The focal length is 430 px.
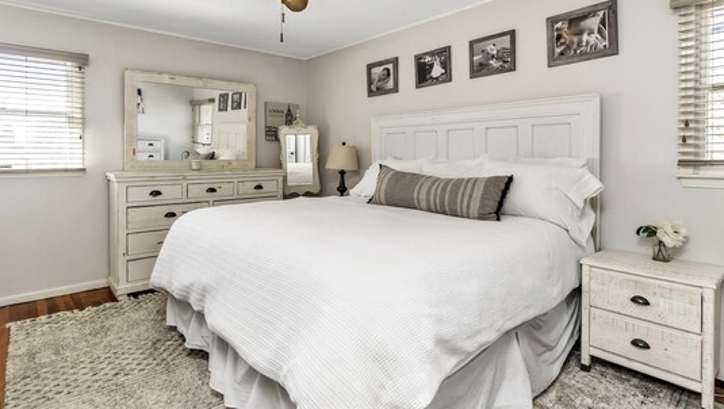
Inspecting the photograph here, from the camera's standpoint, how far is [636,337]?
2114mm

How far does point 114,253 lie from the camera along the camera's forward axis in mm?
3683

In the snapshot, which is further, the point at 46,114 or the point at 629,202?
the point at 46,114

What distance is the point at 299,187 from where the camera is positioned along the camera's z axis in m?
4.75

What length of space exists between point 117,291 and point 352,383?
309 centimetres

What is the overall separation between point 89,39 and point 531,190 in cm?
372

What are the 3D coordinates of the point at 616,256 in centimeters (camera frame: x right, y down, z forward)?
(141, 29, 238)

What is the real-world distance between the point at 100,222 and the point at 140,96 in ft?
3.86

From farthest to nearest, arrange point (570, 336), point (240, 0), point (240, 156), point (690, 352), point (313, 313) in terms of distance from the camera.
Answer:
1. point (240, 156)
2. point (240, 0)
3. point (570, 336)
4. point (690, 352)
5. point (313, 313)

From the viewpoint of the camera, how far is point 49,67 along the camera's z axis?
3.48 meters

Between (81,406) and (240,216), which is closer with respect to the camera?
(81,406)

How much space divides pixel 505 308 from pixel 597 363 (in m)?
1.09

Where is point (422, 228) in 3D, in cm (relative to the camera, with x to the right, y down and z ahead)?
(30, 12, 214)

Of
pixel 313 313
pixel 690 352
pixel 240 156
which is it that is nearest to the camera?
pixel 313 313

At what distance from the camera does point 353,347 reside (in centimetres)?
127

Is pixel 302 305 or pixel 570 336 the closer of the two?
pixel 302 305

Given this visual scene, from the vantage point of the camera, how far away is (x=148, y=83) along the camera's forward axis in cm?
391

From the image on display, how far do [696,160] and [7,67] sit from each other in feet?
15.4

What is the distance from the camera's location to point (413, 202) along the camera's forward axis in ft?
9.33

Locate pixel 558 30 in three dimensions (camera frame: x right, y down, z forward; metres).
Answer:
(1.30, -1.16, 2.87)

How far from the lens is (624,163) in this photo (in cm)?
257

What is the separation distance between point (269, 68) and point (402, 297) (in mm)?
4055

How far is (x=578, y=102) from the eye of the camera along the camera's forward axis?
2683 millimetres
